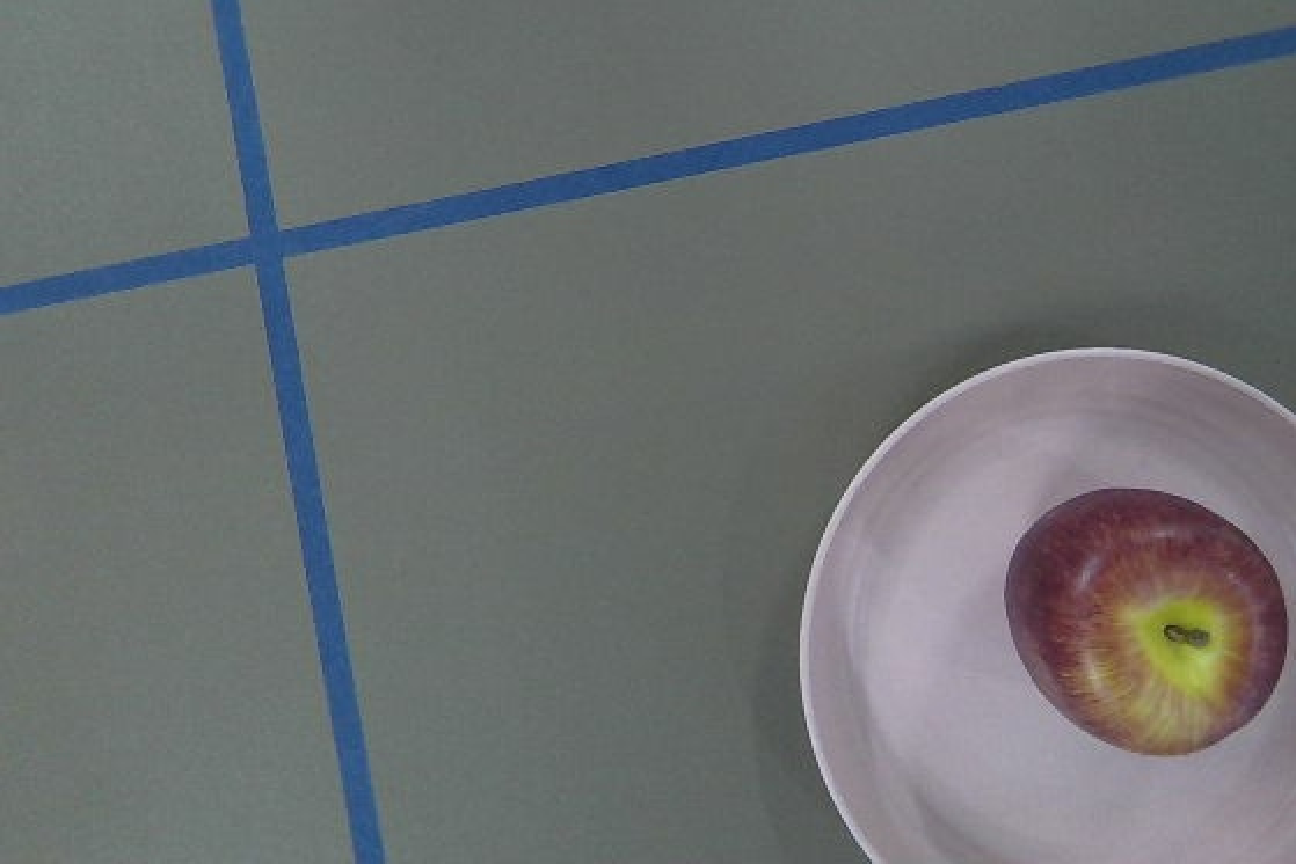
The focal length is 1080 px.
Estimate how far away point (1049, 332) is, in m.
0.384
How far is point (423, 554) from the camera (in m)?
0.380
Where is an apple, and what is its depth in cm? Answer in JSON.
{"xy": [1146, 610], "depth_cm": 30.2}
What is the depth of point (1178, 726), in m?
0.298
